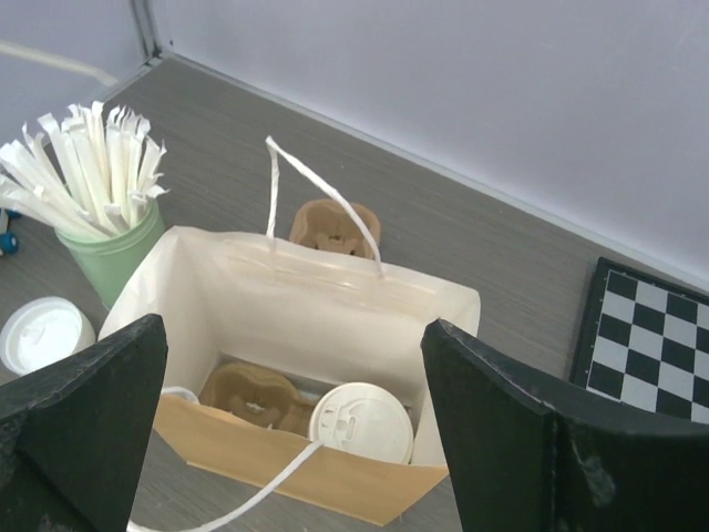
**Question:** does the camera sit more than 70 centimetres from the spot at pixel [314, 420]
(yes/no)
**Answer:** No

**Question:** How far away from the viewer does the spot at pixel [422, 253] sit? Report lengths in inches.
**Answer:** Roughly 26.4 inches

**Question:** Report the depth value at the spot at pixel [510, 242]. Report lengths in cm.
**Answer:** Roughly 69.8 centimetres

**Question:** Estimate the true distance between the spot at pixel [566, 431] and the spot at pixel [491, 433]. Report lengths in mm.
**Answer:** Roughly 29 millimetres

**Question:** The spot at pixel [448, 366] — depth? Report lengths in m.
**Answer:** Roughly 0.128 metres

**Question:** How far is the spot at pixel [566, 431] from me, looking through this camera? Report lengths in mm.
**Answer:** Roughly 74 millimetres

